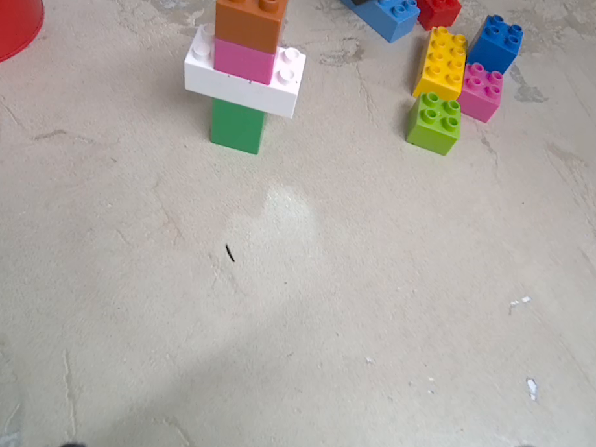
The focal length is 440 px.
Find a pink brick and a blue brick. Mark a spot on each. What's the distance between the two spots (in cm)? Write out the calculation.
Pink brick: at (482, 83), depth: about 34.4 cm
Blue brick: at (500, 40), depth: about 34.9 cm
Difference in the image plane: about 3.7 cm
Depth difference = 34.9 - 34.4 = 0.5 cm
Total distance = sqrt(difference in the image plane^2 + depth difference^2) = sqrt(3.7^2 + 0.5^2) = 3.7 cm
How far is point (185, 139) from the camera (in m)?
0.280
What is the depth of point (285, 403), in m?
0.217
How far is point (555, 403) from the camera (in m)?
0.247
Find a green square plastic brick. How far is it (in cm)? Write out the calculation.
Pixel: (435, 115)
Edge pixels: (426, 149), (443, 100)
Span in pixels = sqrt((443 - 426)^2 + (149 - 100)^2) = 52 px
Actual span: about 3.8 cm
Distance = focal length * actual span / span in pixels = 440 * 3.8 / 52 = 32.2 cm
